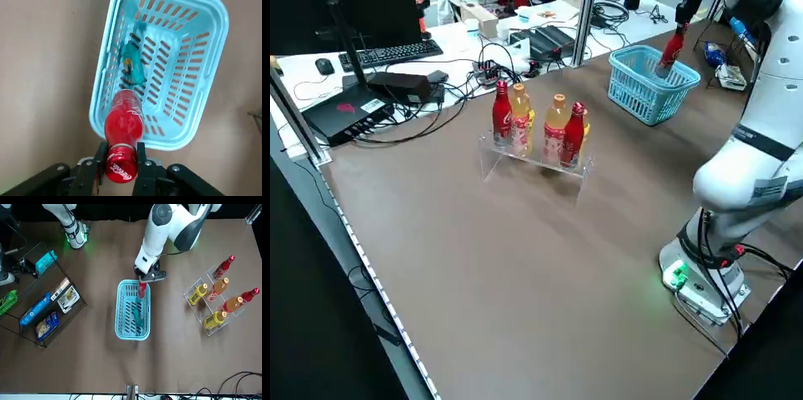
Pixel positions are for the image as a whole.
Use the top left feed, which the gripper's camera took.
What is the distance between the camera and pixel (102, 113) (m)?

0.366 meters.

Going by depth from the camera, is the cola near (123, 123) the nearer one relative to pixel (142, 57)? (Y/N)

Y.

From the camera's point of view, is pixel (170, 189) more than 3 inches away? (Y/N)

Y.

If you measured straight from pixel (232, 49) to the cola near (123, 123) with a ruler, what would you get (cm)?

Around 49.5 centimeters, point to point.

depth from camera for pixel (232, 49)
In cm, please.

50.0 centimeters, roughly.

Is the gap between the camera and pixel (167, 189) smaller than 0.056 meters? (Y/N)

N.

